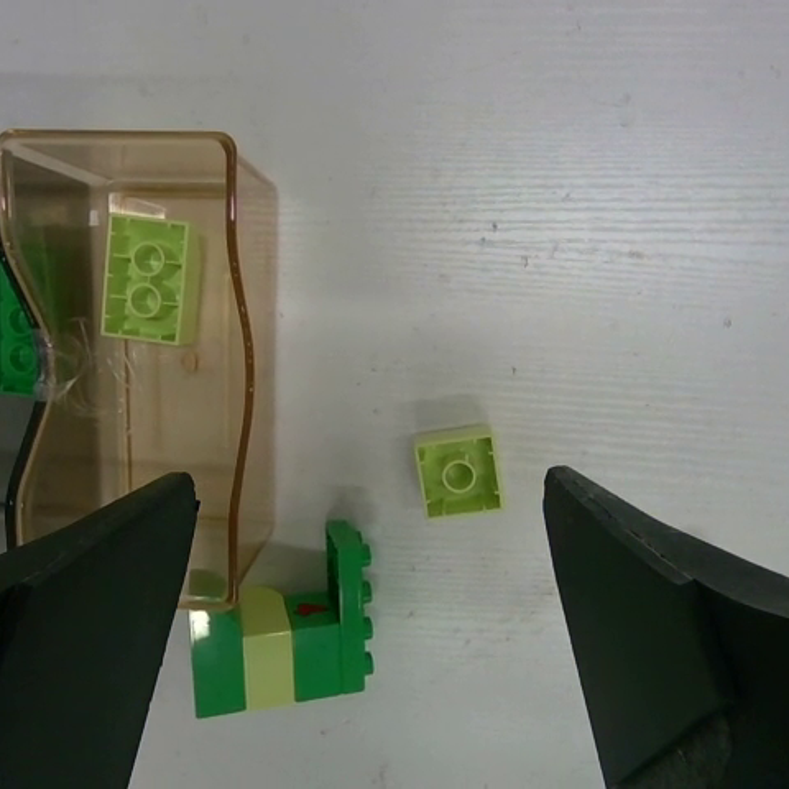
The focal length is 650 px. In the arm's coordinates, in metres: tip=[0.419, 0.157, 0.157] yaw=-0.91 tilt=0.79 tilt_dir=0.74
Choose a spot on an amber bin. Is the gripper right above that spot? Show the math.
Amber bin: at (137, 411)
Spot straight below the gripper: (404, 419)
Gap right in the picture ≈ -0.117 m
Gap up in the picture ≈ 0.003 m
Picture right, in the arm's axes = (cos(yaw), sin(yaw)) = (cos(-0.91), sin(-0.91)) = (0.614, -0.790)
Picture up, in the arm's axes = (-sin(yaw), cos(yaw)) = (0.790, 0.614)
Move = gap right × picture right + gap up × picture up = -0.117 × (0.614, -0.790) + 0.003 × (0.790, 0.614) = (-0.069, 0.094) m
Target = tip + move = (0.419, 0.157) + (-0.069, 0.094) = (0.350, 0.251) m
Distance to move = √((-0.069)² + 0.094²) = 0.117 m
Lined up (within 0.02 m)? 0.117 ≥ 0.02, so no
